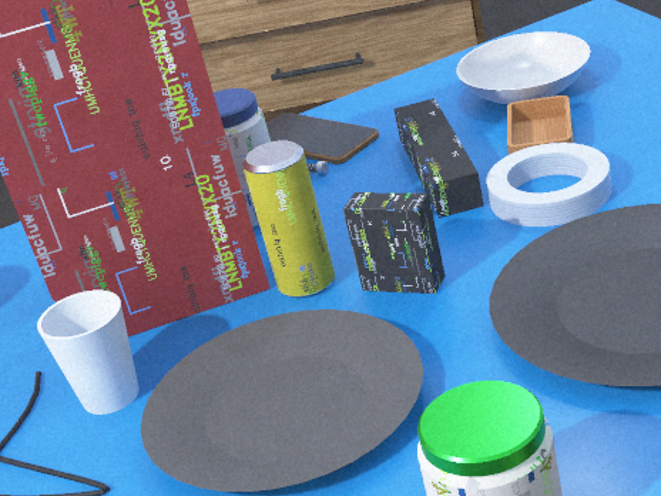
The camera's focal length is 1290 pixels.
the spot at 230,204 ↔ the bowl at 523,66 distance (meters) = 0.473
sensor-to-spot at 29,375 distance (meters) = 1.136
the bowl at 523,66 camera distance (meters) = 1.446
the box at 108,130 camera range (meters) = 1.064
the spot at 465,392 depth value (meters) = 0.827
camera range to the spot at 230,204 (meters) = 1.123
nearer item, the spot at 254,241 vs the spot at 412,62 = spot at 254,241
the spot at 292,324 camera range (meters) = 1.088
